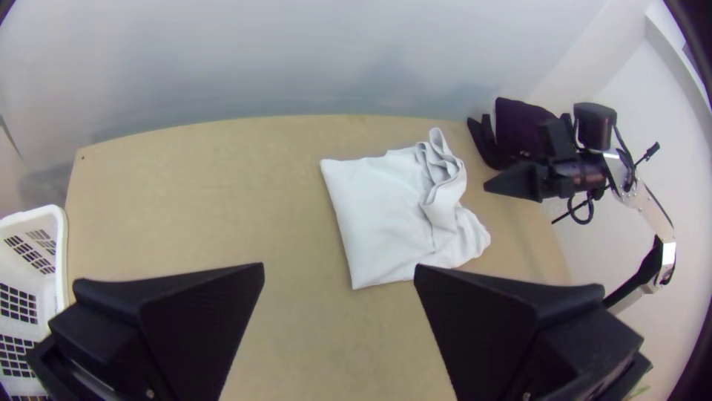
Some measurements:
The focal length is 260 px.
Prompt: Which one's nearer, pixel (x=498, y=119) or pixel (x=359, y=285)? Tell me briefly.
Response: I'd say pixel (x=359, y=285).

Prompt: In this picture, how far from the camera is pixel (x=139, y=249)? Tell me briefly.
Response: About 0.275m.

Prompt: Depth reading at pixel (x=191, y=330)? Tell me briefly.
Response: About 0.054m.

